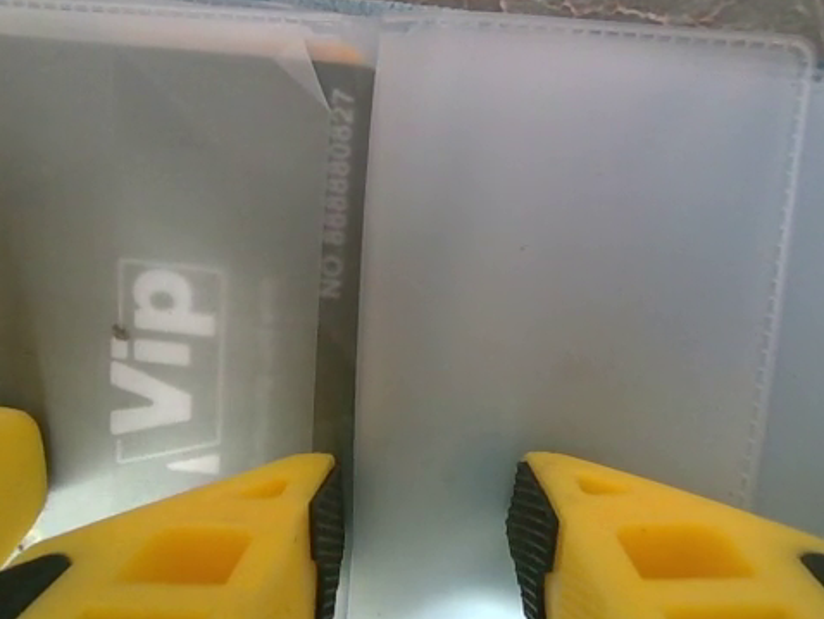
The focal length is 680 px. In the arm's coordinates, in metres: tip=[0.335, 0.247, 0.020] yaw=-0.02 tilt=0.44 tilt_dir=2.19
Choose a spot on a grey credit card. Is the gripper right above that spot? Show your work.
Grey credit card: pixel (169, 219)
Where the gripper would land: (433, 480)
Error right in the picture ≈ -0.036 m
Error up in the picture ≈ 0.036 m
Picture right, in the arm's axes = (cos(yaw), sin(yaw)) = (cos(-0.02), sin(-0.02)) = (1.000, -0.020)
Picture up, in the arm's axes = (-sin(yaw), cos(yaw)) = (0.020, 1.000)
Move = error right × picture right + error up × picture up = -0.036 × (1.000, -0.020) + 0.036 × (0.020, 1.000) = (-0.035, 0.037) m
New position = tip + move = (0.335, 0.247) + (-0.035, 0.037) = (0.300, 0.284) m
Distance to move = √((-0.035)² + 0.037²) = 0.051 m
Lined up (within 0.02 m)? 0.051 ≥ 0.02, so no
